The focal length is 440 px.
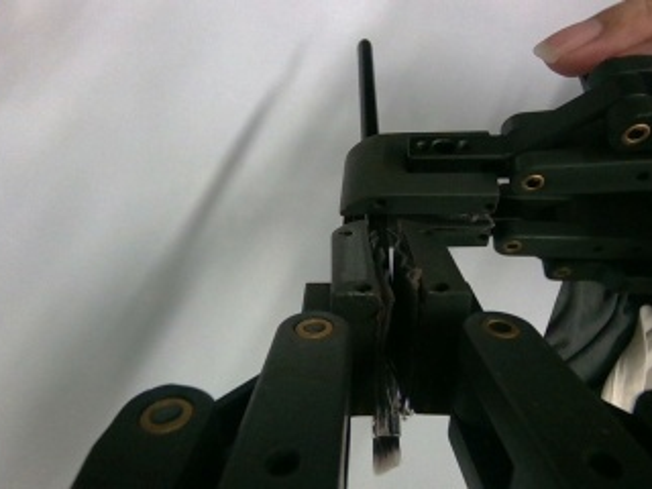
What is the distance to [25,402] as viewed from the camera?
185 mm

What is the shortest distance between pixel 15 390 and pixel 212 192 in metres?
0.12

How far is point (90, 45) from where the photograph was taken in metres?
0.21

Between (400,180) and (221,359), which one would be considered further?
(221,359)

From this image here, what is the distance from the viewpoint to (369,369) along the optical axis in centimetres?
7.6

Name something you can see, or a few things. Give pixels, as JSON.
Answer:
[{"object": "thin black brush", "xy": [367, 92]}]

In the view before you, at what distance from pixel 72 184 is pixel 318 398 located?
7.40 inches

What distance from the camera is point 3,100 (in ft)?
0.65

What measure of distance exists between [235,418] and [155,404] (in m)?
0.01

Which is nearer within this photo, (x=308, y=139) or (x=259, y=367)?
(x=259, y=367)

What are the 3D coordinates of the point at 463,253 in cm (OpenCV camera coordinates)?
(7.9, 0.5, 25.1)

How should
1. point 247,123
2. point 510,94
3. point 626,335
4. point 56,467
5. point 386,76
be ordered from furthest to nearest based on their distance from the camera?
point 626,335 > point 510,94 > point 386,76 > point 247,123 > point 56,467

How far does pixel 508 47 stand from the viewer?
0.28 meters

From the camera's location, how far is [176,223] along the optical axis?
8.29 inches

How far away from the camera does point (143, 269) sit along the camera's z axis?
20.4cm

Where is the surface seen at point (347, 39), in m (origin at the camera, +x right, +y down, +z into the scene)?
(0.012, -0.116, 0.248)

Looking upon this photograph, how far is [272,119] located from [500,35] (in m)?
0.16

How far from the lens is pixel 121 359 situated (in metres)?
0.20
